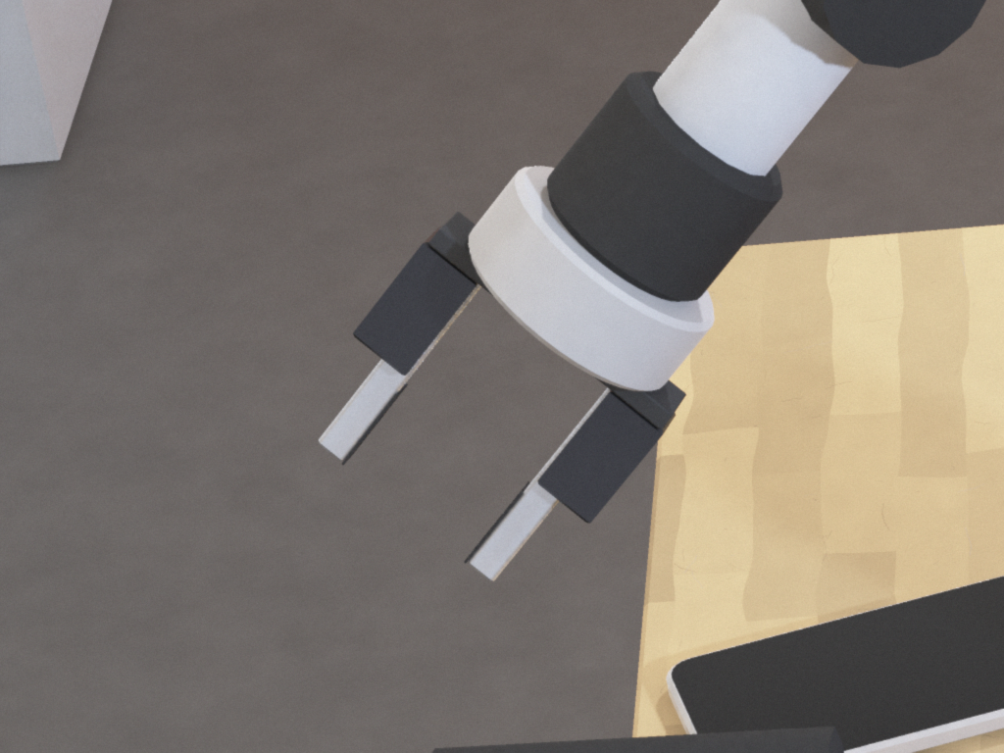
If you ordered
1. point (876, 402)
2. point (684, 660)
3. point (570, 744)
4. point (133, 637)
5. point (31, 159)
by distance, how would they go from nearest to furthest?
point (570, 744) → point (684, 660) → point (876, 402) → point (133, 637) → point (31, 159)

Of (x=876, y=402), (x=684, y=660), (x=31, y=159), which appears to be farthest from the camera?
(x=31, y=159)

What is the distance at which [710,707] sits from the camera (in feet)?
4.76

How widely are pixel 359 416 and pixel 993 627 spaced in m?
0.34

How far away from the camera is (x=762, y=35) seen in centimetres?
114.9

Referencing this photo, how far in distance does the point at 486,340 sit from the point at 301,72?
18.57 inches

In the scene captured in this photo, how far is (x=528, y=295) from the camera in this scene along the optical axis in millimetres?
1168

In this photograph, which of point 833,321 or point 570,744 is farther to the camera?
point 833,321

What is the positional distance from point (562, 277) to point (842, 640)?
1.136ft

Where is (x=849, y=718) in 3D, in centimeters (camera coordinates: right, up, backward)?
(12.0, -11.8, -143.3)

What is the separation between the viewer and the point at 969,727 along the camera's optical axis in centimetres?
142.4

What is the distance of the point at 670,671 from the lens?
4.828 feet

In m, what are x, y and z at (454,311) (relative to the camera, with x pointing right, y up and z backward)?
(-0.014, 0.019, -1.199)

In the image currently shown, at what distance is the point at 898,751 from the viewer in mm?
1422

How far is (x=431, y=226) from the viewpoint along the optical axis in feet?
10.46

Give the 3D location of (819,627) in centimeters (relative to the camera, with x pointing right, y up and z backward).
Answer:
(11.3, -8.9, -147.9)

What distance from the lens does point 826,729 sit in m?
0.92

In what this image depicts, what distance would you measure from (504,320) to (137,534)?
1.115 ft

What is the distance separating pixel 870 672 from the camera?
1453mm

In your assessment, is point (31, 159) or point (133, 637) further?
point (31, 159)

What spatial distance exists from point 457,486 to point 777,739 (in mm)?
1973

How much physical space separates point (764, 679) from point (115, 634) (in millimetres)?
1392

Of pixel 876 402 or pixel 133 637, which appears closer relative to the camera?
pixel 876 402
